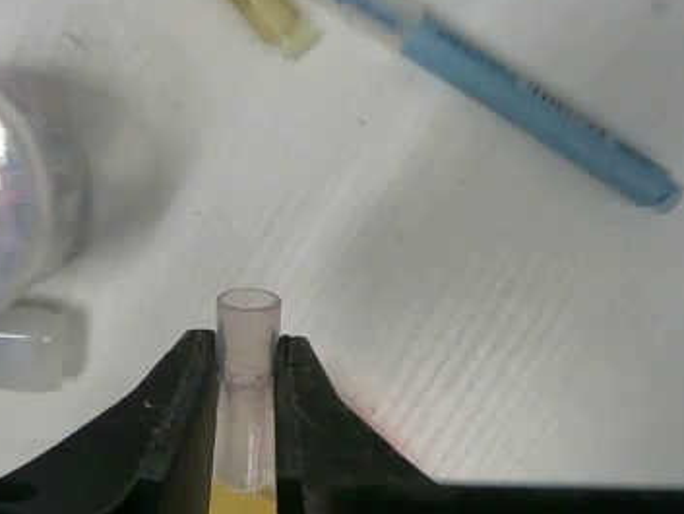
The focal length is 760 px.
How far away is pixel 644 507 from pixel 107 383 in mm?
186

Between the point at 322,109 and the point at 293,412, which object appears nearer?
the point at 293,412

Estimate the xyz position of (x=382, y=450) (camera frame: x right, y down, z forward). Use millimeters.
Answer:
(5, 23, 90)

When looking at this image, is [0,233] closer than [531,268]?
Yes

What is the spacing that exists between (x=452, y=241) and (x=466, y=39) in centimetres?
5.0

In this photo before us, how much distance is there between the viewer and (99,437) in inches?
3.55

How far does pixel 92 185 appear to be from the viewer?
7.48 inches

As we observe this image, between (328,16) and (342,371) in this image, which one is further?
(342,371)

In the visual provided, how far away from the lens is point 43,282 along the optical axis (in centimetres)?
19.4

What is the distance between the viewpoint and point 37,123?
0.479 feet

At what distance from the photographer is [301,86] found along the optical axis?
188mm

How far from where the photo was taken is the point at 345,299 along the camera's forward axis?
7.92 inches

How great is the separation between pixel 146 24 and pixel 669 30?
128 mm

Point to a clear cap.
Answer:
(247, 340)

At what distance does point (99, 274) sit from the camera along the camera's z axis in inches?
7.68

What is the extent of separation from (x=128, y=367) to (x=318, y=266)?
0.192ft

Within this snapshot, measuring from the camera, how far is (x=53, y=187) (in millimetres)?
150

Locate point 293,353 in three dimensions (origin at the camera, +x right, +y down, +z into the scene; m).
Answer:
(-0.009, 0.017, 0.131)

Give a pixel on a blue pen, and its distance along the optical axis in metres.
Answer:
(493, 78), 0.184 metres
